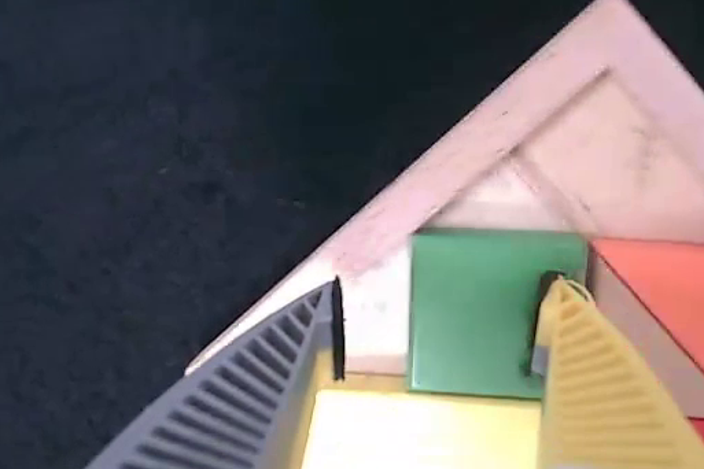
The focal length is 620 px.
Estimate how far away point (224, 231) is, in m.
0.135
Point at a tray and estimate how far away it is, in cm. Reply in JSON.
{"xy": [497, 118], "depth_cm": 11.8}
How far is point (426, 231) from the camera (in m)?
0.128
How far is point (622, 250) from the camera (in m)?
0.125
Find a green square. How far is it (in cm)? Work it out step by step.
Location: (483, 314)
Edge pixels: (492, 396), (500, 230)
Size in the image = sqrt((500 - 492)^2 + (396 - 230)^2) = 166 px
True size ≈ 3.6 cm
Depth = focal length * true size / size in the image = 620 * 3.6 / 166 = 13.4 cm
